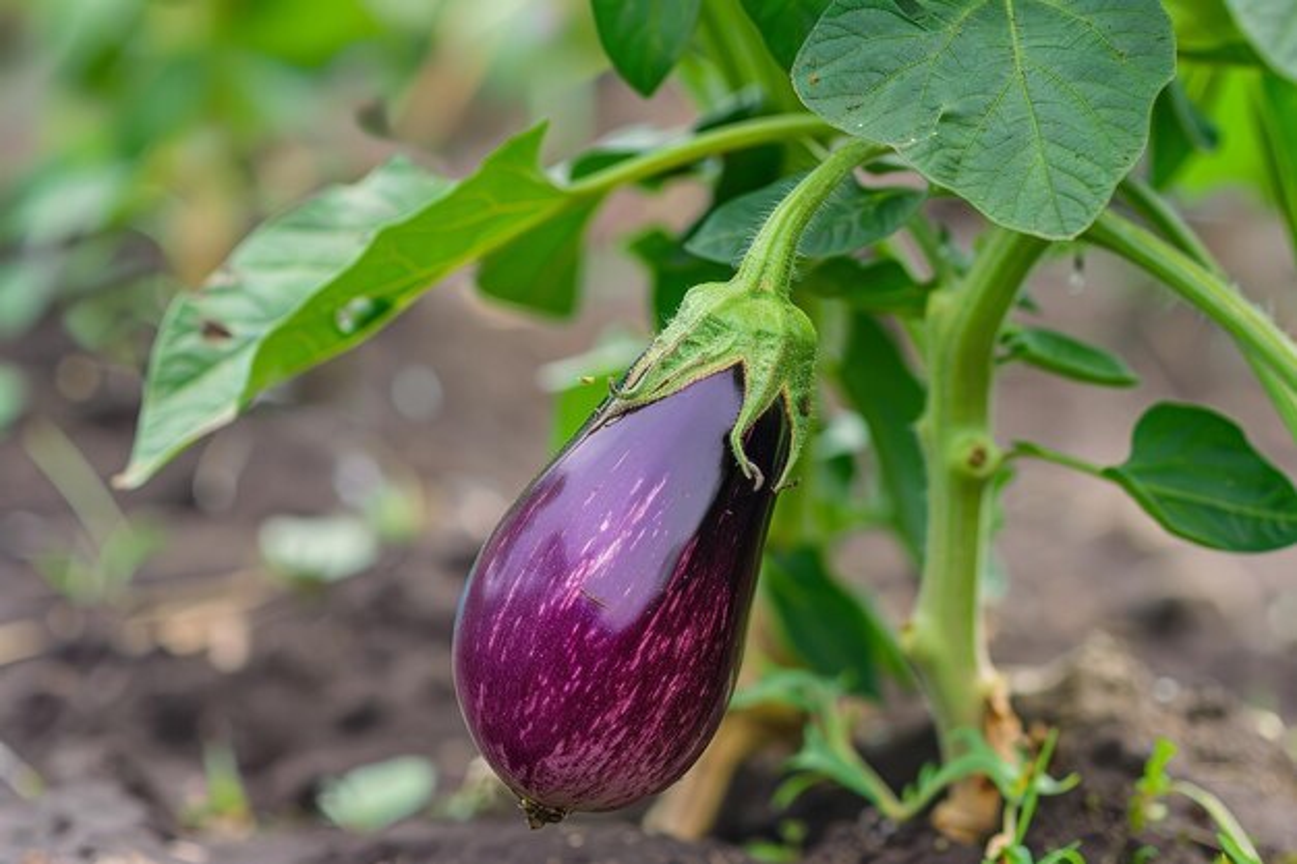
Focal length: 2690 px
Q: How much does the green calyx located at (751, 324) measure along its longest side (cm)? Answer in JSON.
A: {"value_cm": 8.3}
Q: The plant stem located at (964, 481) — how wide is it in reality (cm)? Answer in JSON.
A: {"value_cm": 1.8}
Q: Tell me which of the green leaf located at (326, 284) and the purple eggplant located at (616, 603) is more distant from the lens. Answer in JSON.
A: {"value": "green leaf"}
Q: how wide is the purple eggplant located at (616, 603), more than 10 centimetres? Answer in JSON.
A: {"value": false}
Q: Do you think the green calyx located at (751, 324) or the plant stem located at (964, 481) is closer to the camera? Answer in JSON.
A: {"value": "green calyx"}
